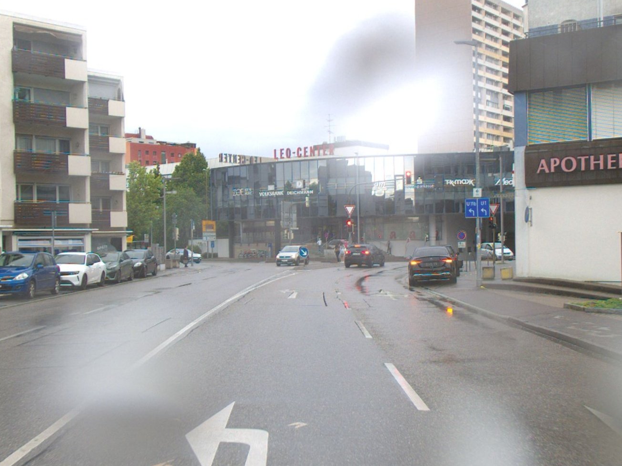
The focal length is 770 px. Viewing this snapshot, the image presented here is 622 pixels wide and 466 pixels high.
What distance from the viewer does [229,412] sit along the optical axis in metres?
7.06

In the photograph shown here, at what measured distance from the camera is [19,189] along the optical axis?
45.8m

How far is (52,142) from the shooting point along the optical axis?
47.6 metres

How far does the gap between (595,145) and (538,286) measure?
6.44 meters

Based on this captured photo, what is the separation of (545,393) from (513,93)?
24.5 meters

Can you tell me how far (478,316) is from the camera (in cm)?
1741

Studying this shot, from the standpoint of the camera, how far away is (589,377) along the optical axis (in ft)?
30.7

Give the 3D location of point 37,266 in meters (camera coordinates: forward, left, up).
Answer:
(26.23, 9.41, -1.10)

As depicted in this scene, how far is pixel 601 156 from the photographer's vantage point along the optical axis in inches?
1131

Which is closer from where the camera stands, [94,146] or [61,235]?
[61,235]

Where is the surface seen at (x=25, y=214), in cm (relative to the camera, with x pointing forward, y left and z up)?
(4400, 1645, 101)

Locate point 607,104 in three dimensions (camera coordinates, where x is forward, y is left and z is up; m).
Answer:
(29.12, -11.12, 4.60)

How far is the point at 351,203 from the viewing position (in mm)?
58972

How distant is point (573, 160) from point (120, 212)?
3943cm

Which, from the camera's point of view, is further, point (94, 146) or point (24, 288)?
point (94, 146)

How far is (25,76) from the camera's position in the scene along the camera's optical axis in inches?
1778

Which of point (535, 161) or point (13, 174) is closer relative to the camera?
point (535, 161)

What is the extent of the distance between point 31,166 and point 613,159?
3152cm

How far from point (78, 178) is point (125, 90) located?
49.4 ft

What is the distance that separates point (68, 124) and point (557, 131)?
1145 inches

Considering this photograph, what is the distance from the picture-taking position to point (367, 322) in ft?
51.9

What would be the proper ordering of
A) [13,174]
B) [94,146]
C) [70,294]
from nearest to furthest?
1. [70,294]
2. [13,174]
3. [94,146]

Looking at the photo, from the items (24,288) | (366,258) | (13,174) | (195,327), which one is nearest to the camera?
(195,327)
